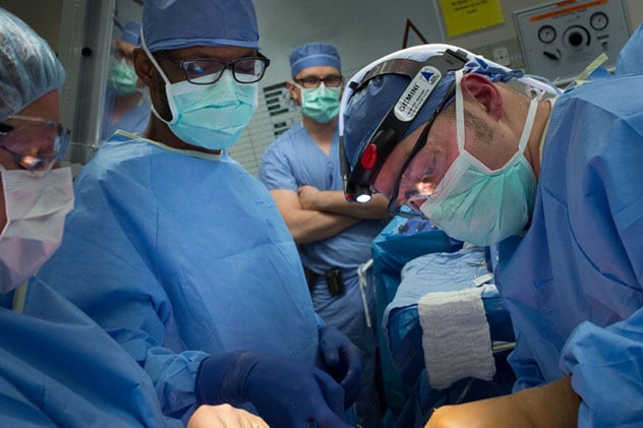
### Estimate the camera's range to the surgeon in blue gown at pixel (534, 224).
roughly 3.9 ft

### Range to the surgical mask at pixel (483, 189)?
roughly 4.0 ft

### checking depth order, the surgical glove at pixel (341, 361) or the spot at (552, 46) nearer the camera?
the surgical glove at pixel (341, 361)

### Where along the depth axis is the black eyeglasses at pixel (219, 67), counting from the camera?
roughly 4.7 ft

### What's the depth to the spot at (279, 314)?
roughly 4.7 ft

